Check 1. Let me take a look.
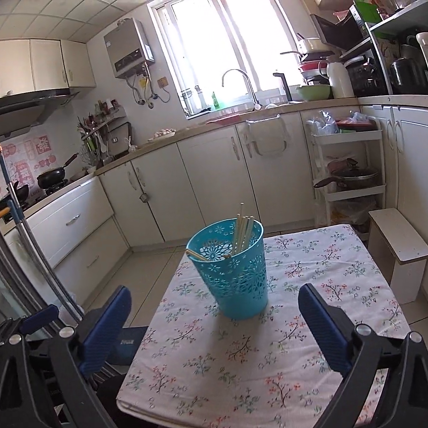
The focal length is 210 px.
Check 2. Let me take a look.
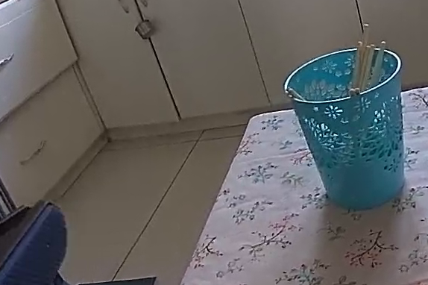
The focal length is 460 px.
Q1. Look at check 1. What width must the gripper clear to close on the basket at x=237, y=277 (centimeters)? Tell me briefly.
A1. 11.3 cm or so.

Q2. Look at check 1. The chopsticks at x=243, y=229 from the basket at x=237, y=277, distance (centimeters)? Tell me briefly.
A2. approx 10.0 cm

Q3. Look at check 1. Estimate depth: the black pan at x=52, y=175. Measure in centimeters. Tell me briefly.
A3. The camera is 121.5 cm from the black pan at x=52, y=175.

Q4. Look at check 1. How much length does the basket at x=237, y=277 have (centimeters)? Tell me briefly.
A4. My estimate is 18.8 cm.

